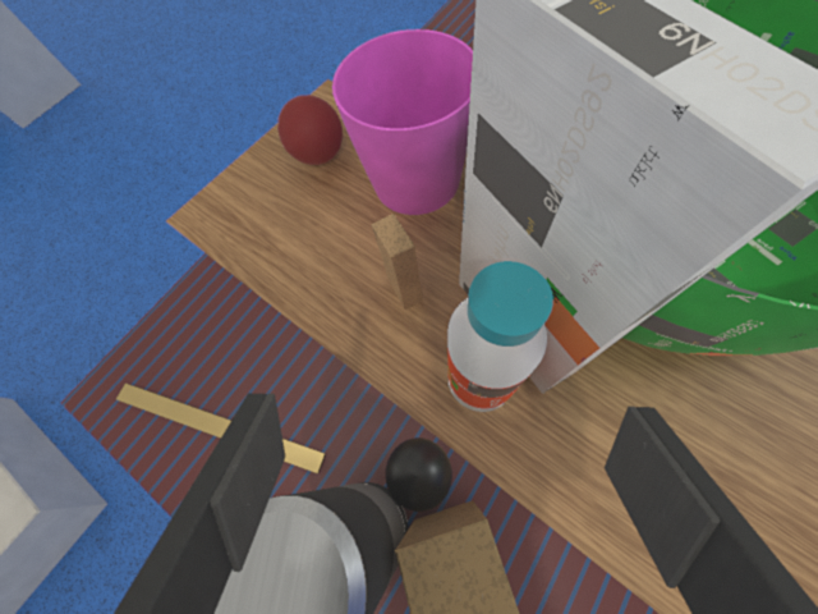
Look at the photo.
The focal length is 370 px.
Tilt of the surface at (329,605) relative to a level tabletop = 0 deg
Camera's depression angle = 66 deg
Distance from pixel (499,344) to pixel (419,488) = 4.2 inches
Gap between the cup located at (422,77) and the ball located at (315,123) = 1.2 inches
